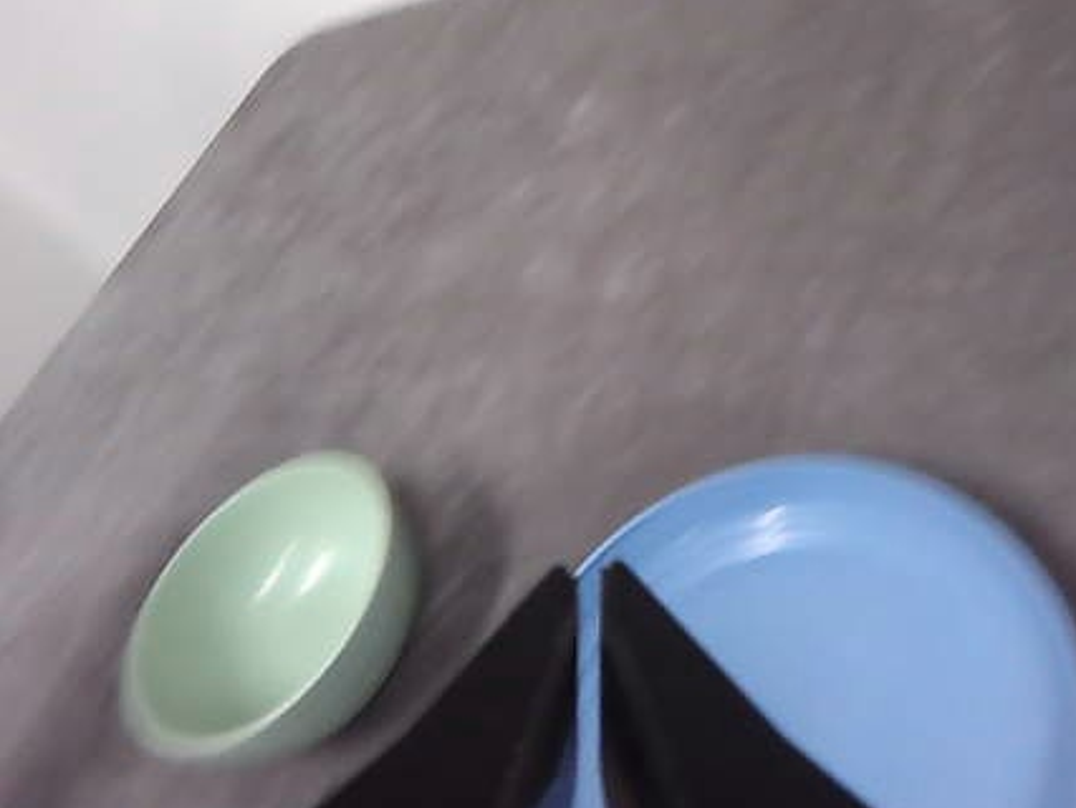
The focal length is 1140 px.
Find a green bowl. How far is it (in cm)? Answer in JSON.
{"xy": [276, 602], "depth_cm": 53.9}
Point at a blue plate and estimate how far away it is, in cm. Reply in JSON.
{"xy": [867, 688], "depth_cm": 37.3}
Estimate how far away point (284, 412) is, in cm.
65.7
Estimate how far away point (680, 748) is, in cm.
8.3
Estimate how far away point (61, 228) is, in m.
1.390
